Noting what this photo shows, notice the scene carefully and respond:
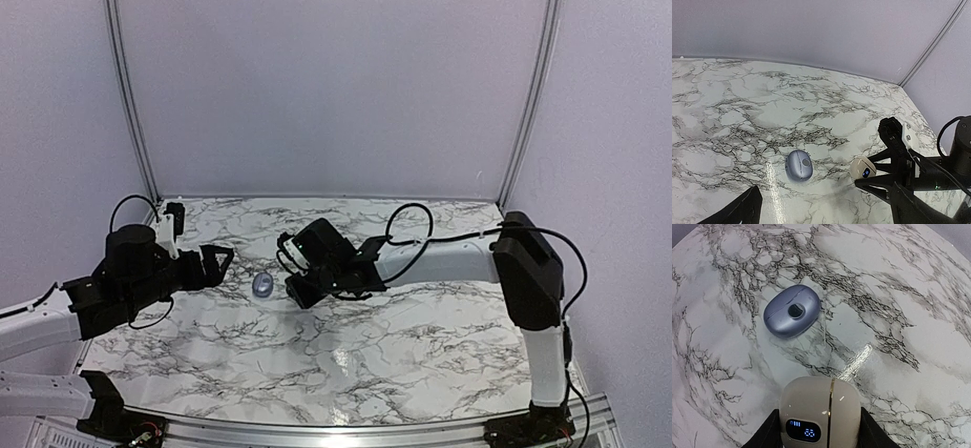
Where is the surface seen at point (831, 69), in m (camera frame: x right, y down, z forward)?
(0.032, -0.195, 0.650)

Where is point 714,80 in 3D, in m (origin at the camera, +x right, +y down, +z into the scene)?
(-0.298, -0.095, 0.352)

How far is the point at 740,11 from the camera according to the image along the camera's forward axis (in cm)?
35.6

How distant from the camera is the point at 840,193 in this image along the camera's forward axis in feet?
0.98

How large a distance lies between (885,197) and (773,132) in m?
0.26

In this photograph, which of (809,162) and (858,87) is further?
(858,87)

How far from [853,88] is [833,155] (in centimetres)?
32.3

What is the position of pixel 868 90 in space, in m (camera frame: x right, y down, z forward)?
(0.182, -0.101, 0.630)

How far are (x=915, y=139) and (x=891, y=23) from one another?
567mm

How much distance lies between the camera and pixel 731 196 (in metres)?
0.21

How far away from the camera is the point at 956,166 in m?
0.15

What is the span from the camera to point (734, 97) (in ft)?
1.14

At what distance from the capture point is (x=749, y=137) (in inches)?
11.81

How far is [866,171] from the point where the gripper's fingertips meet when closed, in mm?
183

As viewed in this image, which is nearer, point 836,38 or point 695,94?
point 695,94

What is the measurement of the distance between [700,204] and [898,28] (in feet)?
2.79

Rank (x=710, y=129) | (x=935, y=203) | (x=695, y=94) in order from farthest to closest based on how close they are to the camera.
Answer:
(x=935, y=203)
(x=695, y=94)
(x=710, y=129)

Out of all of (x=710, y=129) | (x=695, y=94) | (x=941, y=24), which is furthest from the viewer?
(x=941, y=24)

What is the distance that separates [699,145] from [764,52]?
0.38 meters

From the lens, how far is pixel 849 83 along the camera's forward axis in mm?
602

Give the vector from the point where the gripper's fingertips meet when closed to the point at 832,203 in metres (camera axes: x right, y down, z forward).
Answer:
(0.016, 0.122, 0.184)

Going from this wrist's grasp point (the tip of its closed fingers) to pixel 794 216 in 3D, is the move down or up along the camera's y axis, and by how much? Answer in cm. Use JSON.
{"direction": "down", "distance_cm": 12.4}

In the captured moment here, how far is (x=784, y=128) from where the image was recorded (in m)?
0.35

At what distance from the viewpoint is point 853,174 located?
0.26 m

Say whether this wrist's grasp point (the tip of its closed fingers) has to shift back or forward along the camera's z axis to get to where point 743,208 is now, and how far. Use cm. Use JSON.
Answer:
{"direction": "back", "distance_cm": 2.4}

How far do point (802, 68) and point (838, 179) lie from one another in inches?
15.60

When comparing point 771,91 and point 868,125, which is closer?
point 771,91
